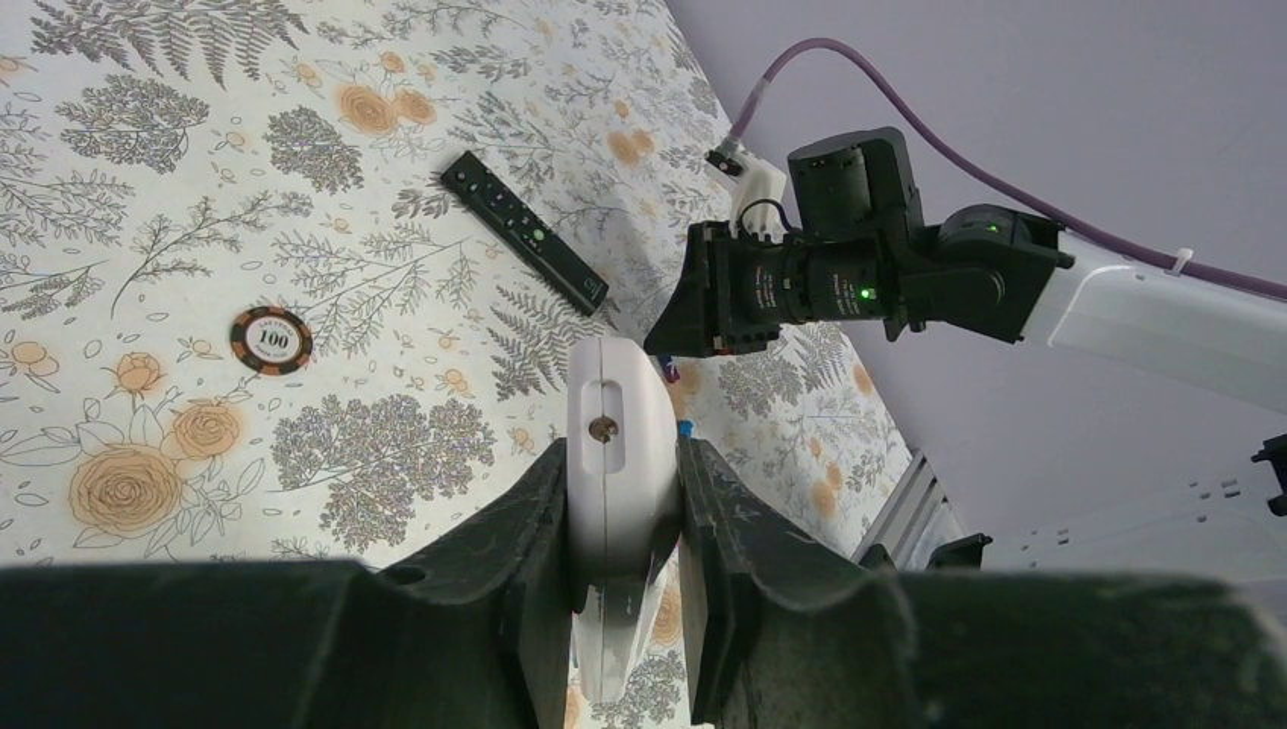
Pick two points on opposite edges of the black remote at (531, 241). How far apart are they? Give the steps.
Real span ≈ 14.9 cm
Edges: (453, 164), (597, 305)
Span in pixels = sqrt((597 - 453)^2 + (305 - 164)^2) = 202 px
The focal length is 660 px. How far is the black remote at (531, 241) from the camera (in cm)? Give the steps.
Distance = focal length * real span / span in pixels = 660 * 14.9 / 202 = 48.7 cm
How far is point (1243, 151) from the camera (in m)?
0.59
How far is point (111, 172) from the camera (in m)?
0.33
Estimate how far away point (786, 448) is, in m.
0.65
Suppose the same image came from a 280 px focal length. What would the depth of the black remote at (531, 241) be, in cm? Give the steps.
Distance = focal length * real span / span in pixels = 280 * 14.9 / 202 = 20.7 cm
